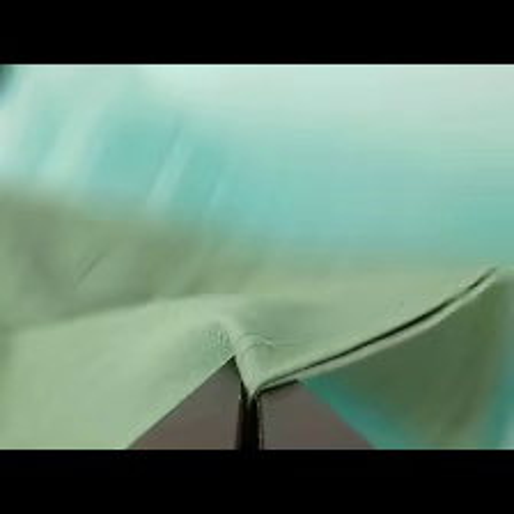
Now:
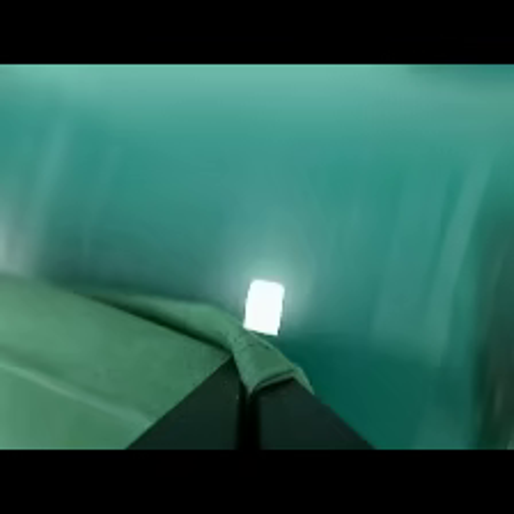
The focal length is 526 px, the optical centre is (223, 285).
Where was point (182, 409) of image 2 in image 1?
on the gripper
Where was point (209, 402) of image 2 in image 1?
on the gripper
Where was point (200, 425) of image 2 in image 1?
on the gripper
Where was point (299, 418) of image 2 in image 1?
on the gripper
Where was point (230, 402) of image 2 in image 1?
on the gripper
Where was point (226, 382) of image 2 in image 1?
on the gripper
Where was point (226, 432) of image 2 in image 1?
on the gripper
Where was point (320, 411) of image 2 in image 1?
on the gripper
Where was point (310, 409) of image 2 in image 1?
on the gripper
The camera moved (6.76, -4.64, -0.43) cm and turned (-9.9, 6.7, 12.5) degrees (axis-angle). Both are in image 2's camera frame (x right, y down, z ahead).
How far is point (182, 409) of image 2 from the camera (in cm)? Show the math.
Match in image 1: it moves with the camera, so can't triangulate
Estimated depth ≈ 12.3 cm
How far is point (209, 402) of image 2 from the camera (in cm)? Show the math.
Match in image 1: it moves with the camera, so can't triangulate
Estimated depth ≈ 12.7 cm
